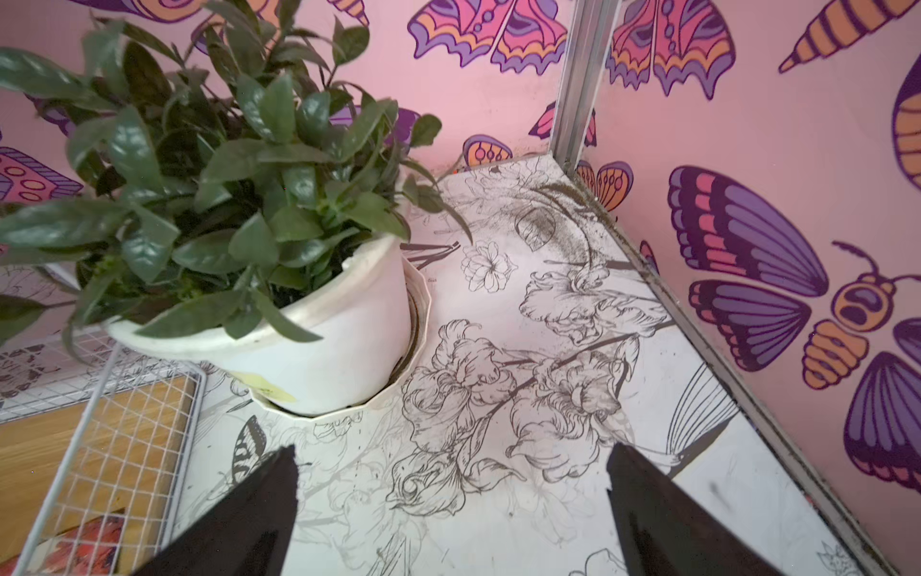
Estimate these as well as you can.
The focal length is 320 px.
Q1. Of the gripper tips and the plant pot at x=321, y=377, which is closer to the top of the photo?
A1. The plant pot at x=321, y=377 is nearer the top of the photo than the gripper tips.

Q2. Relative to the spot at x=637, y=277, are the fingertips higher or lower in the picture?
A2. In the picture, the fingertips appear lower than the spot at x=637, y=277.

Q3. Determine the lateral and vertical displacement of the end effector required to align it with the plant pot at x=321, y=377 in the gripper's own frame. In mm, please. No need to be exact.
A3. The gripper should go 81 mm to the left and 48 mm down.

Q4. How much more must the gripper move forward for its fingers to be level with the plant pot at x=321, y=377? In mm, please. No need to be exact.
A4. About 89 mm.

